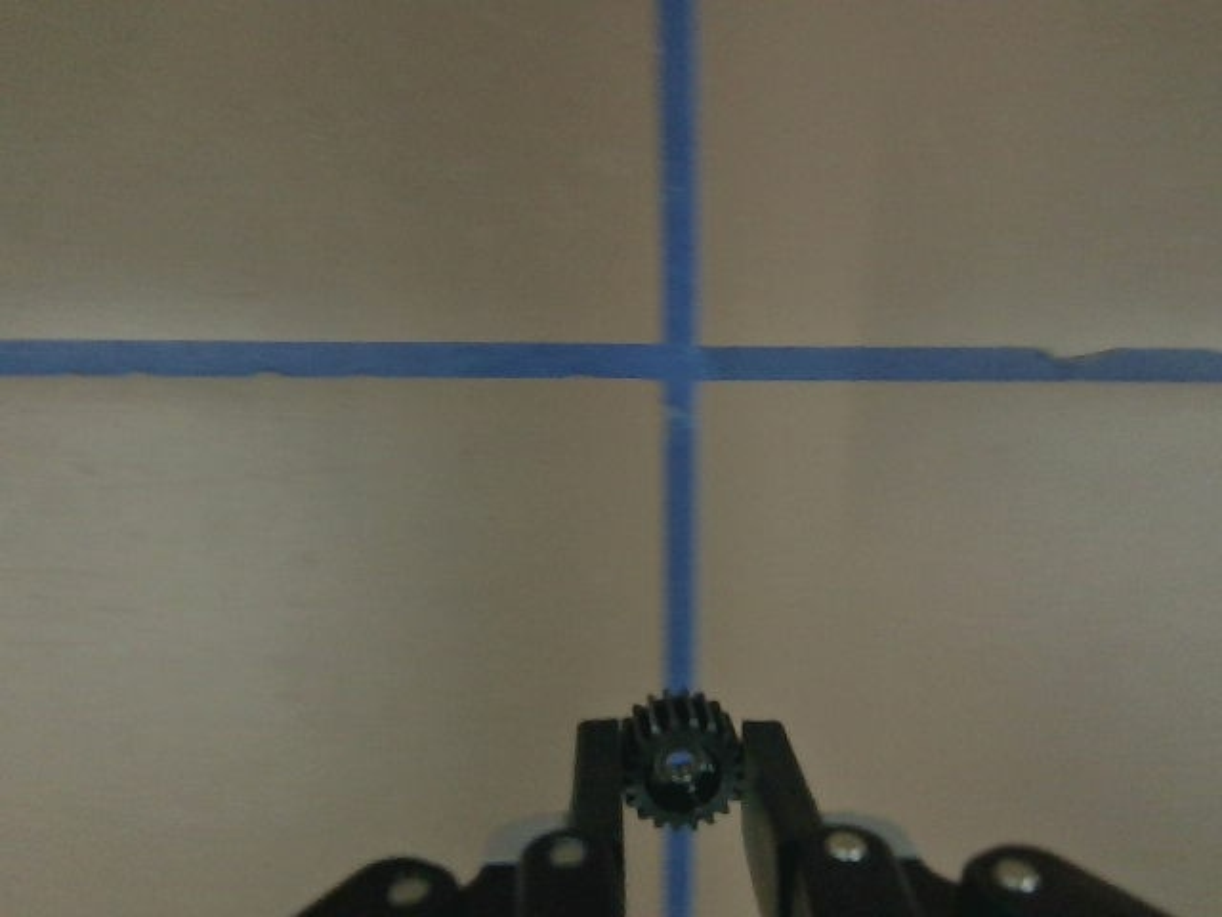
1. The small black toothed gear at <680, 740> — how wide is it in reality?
0.7 inches
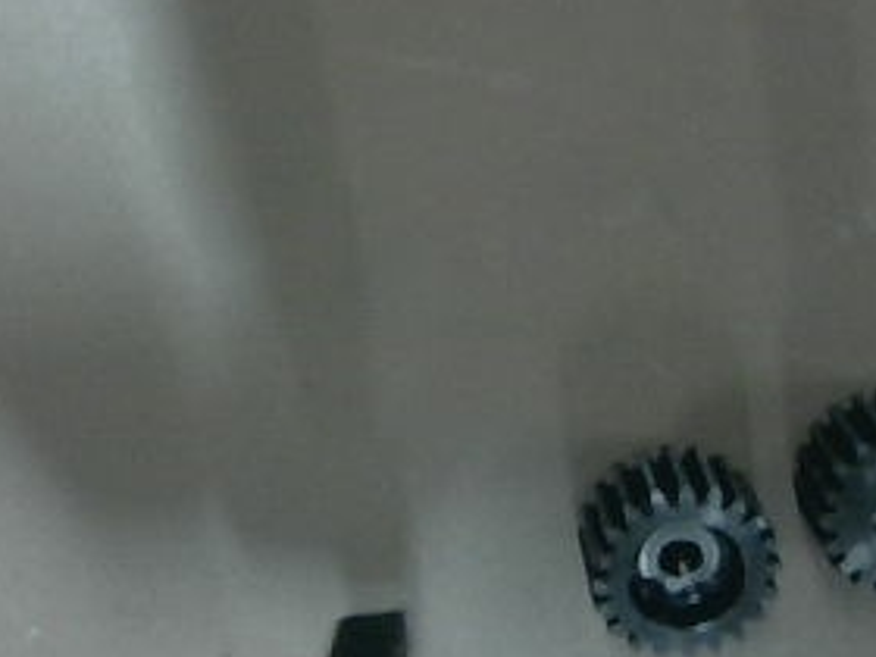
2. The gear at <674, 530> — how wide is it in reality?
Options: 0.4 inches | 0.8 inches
0.8 inches
